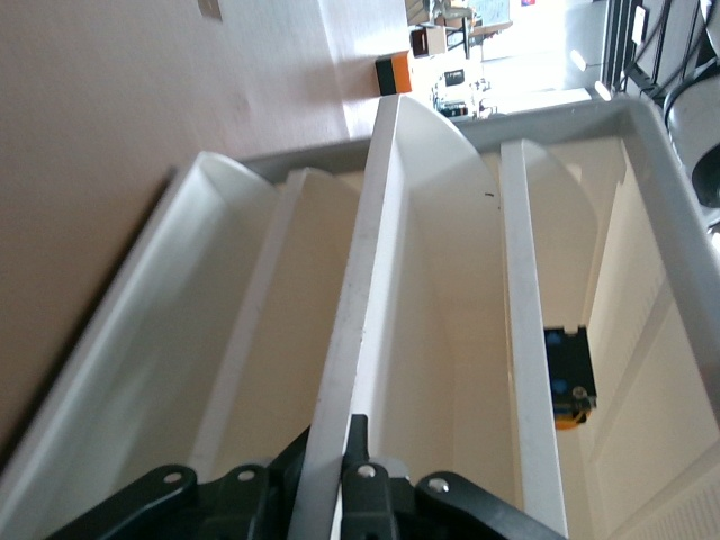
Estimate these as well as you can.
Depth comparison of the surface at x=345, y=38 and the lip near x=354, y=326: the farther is the surface at x=345, y=38.
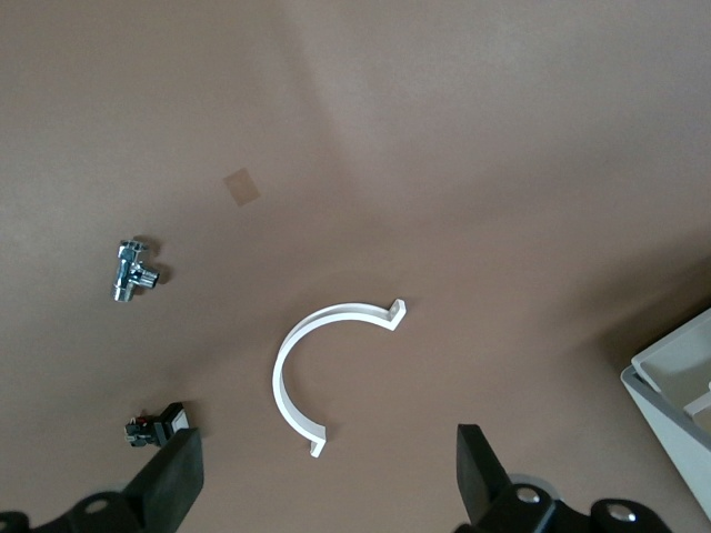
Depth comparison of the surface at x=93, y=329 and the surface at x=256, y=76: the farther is the surface at x=93, y=329.
